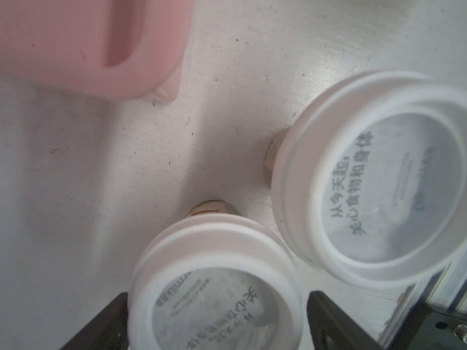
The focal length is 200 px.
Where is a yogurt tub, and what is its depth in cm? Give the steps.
Pixel: (373, 167)
Endpoints: (373, 72), (373, 288)
Span in the image = 288 − 72 = 216 px
True span ≈ 7.1 cm
Depth = focal length × true span / span in the image = 200 × 7.1 / 216 = 6.6 cm
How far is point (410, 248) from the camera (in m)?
0.08
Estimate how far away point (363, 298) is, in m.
0.17
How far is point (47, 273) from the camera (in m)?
0.15
